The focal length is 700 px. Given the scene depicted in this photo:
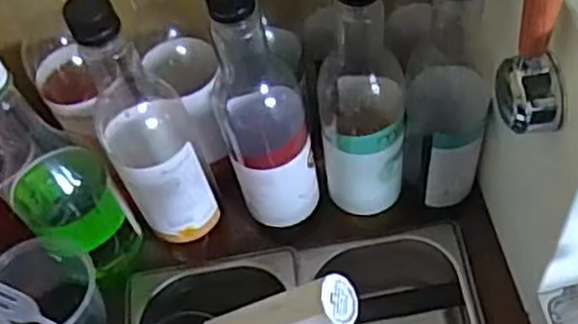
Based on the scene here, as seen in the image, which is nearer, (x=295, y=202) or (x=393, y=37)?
(x=393, y=37)

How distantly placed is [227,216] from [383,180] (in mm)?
172

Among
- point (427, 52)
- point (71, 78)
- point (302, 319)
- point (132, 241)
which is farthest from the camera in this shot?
point (132, 241)

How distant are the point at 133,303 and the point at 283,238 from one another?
0.486 ft

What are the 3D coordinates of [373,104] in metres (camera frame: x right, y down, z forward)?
(0.064, -0.044, 0.526)

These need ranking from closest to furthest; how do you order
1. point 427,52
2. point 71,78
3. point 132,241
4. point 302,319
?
point 302,319 < point 427,52 < point 71,78 < point 132,241

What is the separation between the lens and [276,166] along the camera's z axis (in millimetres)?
574

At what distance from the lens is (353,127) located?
54.9cm

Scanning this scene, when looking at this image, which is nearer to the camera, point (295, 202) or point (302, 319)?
point (302, 319)

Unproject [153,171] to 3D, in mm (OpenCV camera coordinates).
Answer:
(-104, 7, 552)

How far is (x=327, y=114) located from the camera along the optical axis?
553 millimetres

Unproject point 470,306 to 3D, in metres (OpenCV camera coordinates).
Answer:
(0.159, 0.127, 0.605)

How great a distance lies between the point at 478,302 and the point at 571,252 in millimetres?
134

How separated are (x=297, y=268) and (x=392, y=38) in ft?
0.764

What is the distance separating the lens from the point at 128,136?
58.1cm

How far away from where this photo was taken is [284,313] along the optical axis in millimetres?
457

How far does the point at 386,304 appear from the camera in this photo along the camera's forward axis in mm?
621

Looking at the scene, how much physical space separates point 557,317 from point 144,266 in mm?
375

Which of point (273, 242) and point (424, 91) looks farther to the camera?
point (273, 242)

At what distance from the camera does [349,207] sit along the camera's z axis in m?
0.635

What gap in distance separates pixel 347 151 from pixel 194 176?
127mm

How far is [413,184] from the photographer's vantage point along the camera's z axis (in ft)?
2.036

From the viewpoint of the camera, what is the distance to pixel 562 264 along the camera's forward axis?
493 mm
